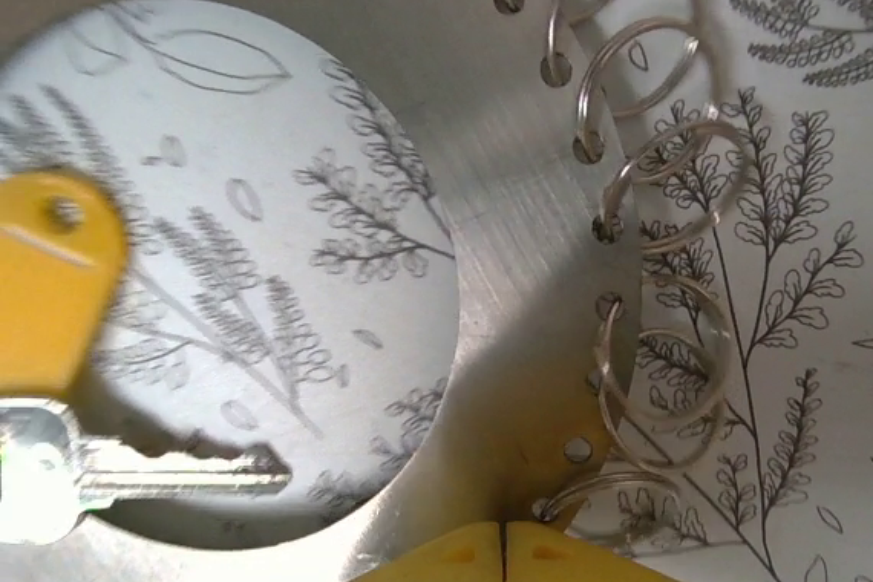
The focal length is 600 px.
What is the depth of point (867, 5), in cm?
8.5
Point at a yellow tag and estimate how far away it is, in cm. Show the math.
Position in the image: (63, 233)
Opposite edges: (63, 175), (63, 397)
Apparent span = 397 - 175 = 222 px
Actual span ≈ 3.7 cm
Depth = focal length * actual span / apparent span = 600 * 3.7 / 222 = 10.0 cm
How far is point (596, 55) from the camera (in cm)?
8.8
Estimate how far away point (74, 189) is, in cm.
9.4
